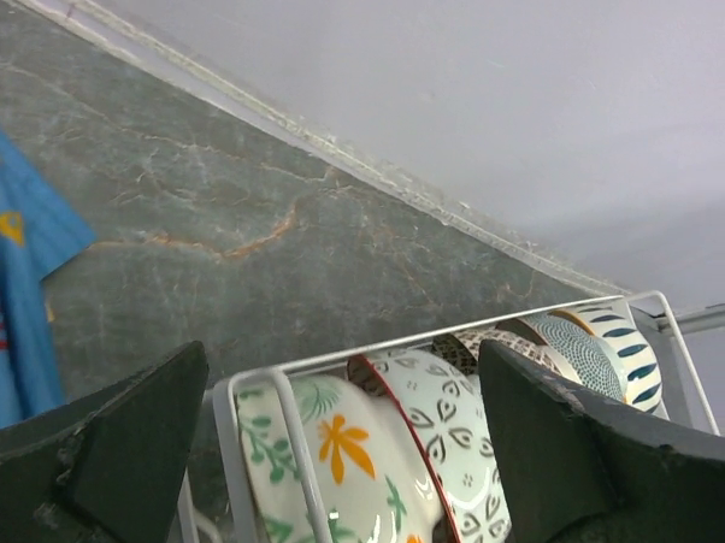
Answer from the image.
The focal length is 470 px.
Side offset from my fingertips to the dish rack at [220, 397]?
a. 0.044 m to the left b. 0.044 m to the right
a
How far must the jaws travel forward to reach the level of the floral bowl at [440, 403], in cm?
0.7 cm
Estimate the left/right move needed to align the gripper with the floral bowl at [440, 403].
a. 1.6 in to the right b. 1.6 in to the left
a
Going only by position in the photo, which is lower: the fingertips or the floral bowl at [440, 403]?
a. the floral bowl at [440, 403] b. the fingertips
a
